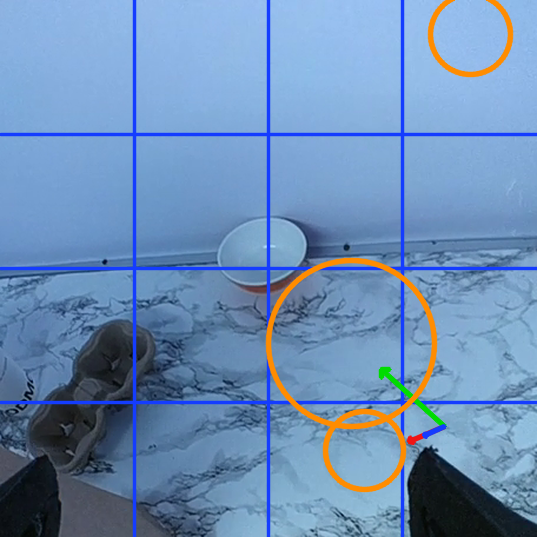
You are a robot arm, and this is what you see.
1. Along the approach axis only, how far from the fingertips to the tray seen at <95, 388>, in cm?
30.0
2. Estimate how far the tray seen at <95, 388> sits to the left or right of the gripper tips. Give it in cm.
16.5 left
